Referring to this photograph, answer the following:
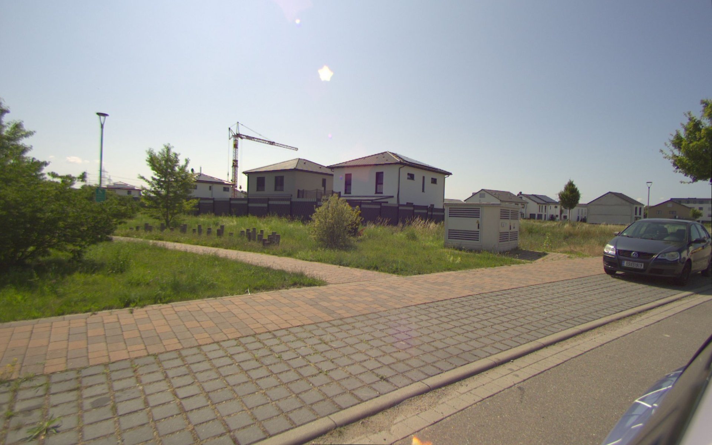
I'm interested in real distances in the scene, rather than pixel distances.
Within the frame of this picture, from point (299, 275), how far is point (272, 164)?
154ft

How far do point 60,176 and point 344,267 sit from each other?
5.82 m

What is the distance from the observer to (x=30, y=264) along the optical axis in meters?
7.31

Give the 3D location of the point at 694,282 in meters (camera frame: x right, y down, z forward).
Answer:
(8.02, 1.44, 8.61)

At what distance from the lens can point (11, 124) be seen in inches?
500

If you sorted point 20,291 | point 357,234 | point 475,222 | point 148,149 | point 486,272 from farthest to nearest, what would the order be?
point 148,149, point 357,234, point 475,222, point 486,272, point 20,291

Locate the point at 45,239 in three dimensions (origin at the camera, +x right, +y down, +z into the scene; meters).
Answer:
(-5.98, 0.40, 7.19)

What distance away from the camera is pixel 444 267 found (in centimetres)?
908

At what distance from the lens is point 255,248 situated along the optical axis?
12.0 meters

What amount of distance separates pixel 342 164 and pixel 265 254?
3084cm

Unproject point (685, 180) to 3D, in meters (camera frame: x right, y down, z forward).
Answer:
(11.45, -1.24, 12.60)

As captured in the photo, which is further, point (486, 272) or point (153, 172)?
point (153, 172)

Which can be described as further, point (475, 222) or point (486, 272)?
point (475, 222)

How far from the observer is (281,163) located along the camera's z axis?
5101 cm

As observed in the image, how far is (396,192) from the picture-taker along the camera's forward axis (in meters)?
37.0

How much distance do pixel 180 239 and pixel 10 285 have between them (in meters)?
8.87

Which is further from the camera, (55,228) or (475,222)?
(475,222)

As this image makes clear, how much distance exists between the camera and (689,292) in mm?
7509

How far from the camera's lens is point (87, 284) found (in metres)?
5.96

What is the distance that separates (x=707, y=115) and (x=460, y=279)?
35.3 feet

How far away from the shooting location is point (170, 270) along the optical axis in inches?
290

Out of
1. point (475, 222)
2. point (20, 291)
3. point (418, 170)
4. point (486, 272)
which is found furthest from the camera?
point (418, 170)

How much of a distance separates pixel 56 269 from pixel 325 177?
1694 inches
